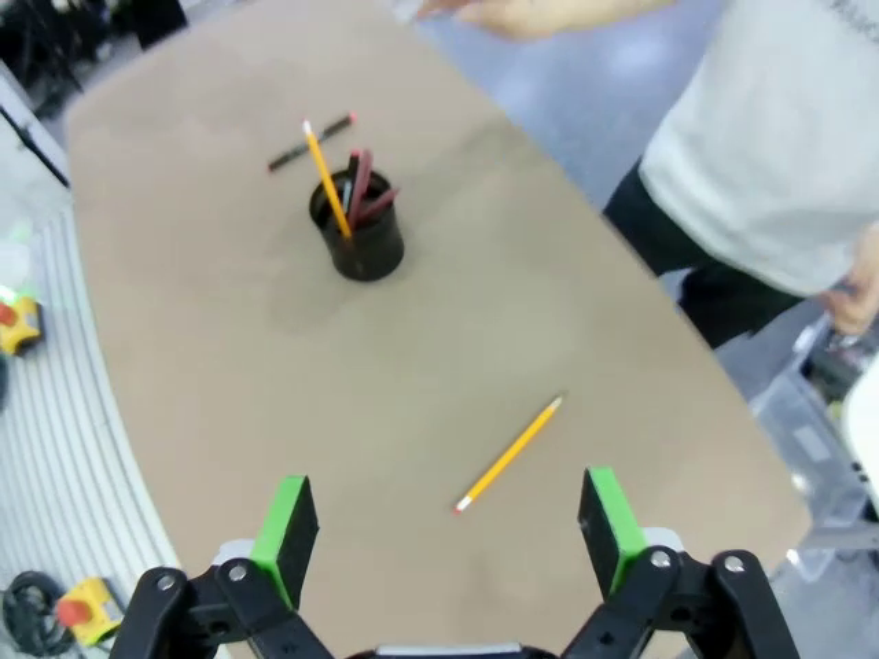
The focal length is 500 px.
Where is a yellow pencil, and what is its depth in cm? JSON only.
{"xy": [554, 405], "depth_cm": 47.6}
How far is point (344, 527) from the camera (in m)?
0.450
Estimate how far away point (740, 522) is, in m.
0.431
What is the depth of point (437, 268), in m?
0.535
